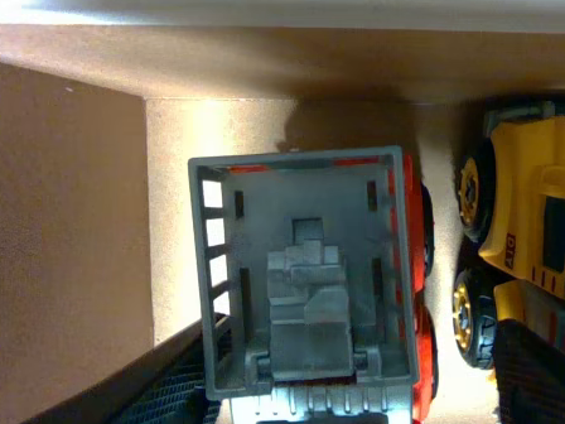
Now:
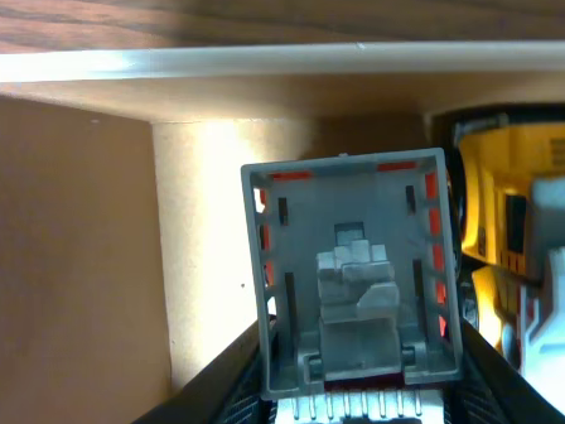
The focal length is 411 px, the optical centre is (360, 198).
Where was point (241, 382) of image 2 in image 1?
on the gripper
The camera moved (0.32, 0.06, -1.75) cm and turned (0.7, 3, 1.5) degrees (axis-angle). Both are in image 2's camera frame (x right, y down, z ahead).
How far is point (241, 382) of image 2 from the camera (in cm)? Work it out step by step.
In image 1: it moves with the camera, so can't triangulate
Estimated depth ≈ 7.2 cm
